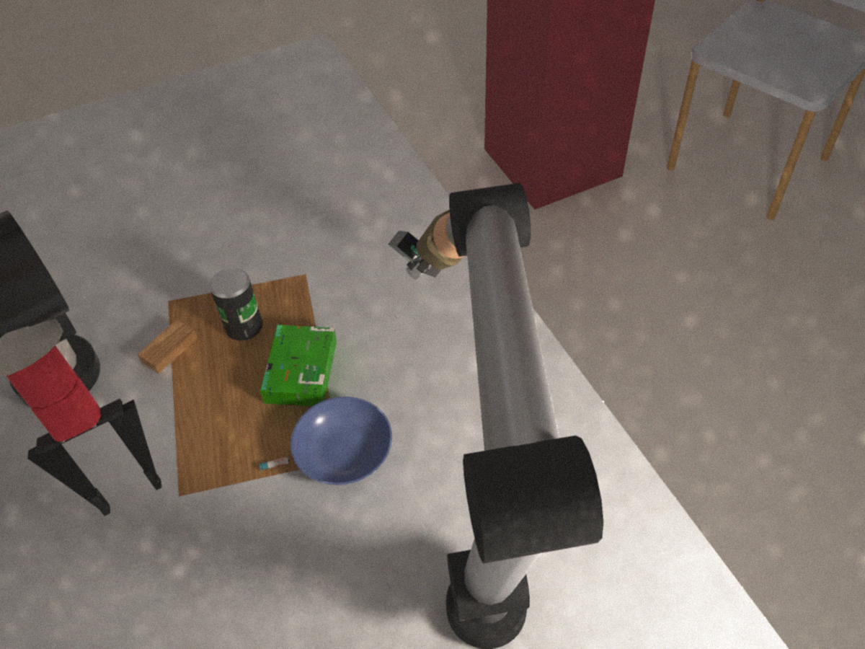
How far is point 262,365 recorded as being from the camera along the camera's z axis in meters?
1.439

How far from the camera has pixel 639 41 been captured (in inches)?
99.07

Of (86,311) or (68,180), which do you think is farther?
(68,180)

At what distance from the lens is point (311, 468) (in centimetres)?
129.4

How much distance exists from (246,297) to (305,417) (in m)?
0.229

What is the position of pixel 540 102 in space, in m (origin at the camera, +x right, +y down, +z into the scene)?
(0.322, -0.658, 2.531)

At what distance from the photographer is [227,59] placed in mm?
3466

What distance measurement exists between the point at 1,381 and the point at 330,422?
573 millimetres

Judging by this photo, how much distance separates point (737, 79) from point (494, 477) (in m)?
2.274

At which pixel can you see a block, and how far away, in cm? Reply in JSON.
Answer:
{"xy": [167, 346], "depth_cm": 144.3}

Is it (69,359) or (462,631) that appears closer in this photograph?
(462,631)

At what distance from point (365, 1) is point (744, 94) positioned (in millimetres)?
1634

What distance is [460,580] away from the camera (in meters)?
1.049

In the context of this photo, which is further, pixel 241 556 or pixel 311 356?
pixel 311 356

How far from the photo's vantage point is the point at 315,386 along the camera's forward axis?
1.362 meters

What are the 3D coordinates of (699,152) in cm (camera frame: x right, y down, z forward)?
(94.4, -60.8, 301.4)

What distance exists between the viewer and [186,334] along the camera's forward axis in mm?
1458

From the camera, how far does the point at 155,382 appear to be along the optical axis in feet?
4.674

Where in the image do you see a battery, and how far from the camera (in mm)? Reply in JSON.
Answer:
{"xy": [274, 463], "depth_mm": 1309}
